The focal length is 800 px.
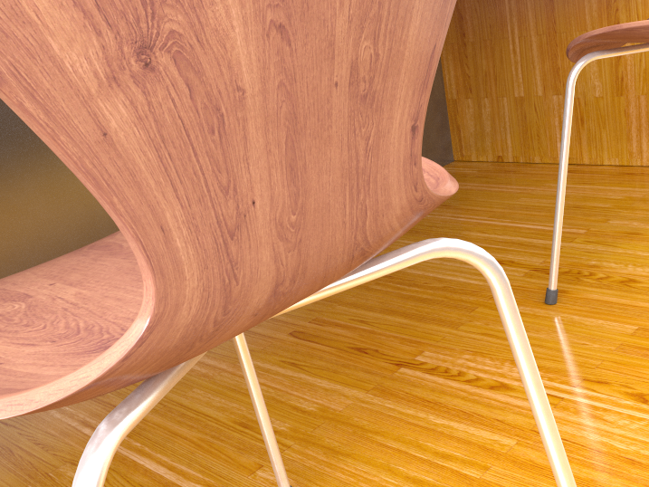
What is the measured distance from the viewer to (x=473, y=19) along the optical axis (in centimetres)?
198

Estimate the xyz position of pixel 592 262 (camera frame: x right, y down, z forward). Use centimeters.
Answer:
(44, 3, 136)

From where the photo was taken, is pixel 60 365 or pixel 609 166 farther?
pixel 609 166

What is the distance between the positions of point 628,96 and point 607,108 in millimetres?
55

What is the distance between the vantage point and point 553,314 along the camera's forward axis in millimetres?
1200

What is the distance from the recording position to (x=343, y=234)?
1.32 ft

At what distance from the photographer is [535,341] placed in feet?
3.71

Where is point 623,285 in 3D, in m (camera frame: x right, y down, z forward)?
(0.45, 0.06, 1.26)

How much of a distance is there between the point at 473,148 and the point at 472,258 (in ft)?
5.47

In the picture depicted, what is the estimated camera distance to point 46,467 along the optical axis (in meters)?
1.02

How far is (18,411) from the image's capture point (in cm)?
31

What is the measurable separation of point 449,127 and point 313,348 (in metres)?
1.08

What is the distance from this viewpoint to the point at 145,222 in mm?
309

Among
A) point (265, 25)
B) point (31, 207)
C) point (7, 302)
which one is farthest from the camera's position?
point (31, 207)

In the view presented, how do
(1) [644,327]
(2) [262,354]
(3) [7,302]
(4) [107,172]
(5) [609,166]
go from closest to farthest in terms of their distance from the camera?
(4) [107,172]
(3) [7,302]
(1) [644,327]
(2) [262,354]
(5) [609,166]

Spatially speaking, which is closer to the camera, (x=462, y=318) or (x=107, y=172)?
(x=107, y=172)

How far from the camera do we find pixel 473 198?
5.95ft

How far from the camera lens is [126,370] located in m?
0.33

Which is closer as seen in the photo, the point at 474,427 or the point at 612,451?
the point at 612,451

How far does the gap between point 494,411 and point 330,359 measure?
0.28 meters

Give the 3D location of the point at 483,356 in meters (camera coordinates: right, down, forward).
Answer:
(0.22, 0.15, 1.12)

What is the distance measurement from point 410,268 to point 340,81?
1120 mm

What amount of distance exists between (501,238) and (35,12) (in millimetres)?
1357
